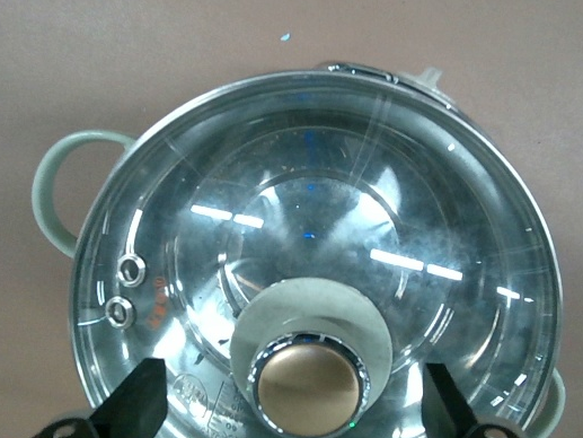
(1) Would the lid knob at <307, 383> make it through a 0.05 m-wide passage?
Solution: yes
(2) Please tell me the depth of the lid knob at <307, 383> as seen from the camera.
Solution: Around 0.153 m.
